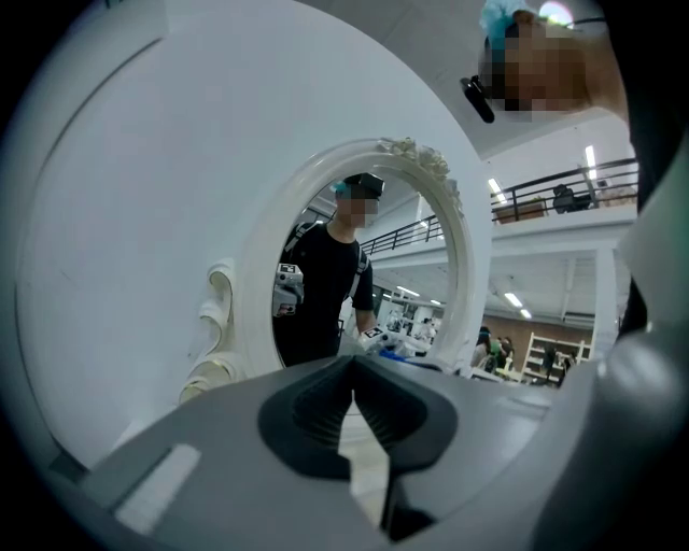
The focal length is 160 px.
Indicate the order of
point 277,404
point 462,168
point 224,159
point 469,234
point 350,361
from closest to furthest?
point 277,404
point 350,361
point 224,159
point 469,234
point 462,168

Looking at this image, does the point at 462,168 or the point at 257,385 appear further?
the point at 462,168

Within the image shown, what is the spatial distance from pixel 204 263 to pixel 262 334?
0.430 feet

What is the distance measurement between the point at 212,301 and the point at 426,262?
353.7cm

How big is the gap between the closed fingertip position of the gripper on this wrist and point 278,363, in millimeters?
173

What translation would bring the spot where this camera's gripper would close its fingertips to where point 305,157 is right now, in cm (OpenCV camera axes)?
(-8.2, -24.9, 12.0)

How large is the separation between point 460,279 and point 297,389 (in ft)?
1.619

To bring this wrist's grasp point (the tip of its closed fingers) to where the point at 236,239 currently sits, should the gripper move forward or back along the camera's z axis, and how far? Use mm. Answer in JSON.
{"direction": "forward", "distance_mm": 90}

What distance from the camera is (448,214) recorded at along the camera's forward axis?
1.308 feet

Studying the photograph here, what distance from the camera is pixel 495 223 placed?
2271 millimetres

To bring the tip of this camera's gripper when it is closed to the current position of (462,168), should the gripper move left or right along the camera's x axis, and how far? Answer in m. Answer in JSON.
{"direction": "right", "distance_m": 0.424}

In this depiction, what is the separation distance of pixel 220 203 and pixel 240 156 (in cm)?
8.4

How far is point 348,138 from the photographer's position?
0.847 ft

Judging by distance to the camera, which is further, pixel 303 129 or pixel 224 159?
pixel 303 129

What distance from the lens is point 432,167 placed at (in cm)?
33.0

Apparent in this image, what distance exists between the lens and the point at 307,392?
63 mm

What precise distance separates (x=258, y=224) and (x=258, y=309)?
0.388 feet

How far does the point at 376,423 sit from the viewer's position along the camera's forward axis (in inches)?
3.17

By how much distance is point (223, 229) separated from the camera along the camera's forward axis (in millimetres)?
192

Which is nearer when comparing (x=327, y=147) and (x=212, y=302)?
(x=212, y=302)

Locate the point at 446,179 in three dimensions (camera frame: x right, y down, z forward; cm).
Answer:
(24.8, -25.0, 34.7)

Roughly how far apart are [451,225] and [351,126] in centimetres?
36.0

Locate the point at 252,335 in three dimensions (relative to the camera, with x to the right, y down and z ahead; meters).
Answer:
(-0.133, 0.082, 0.195)

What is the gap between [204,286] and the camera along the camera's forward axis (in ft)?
0.604

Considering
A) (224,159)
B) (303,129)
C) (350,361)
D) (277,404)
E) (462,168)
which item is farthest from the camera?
(462,168)

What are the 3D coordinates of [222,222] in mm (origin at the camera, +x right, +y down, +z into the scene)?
(-182, -76, 190)

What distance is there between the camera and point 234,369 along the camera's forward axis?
0.588 ft
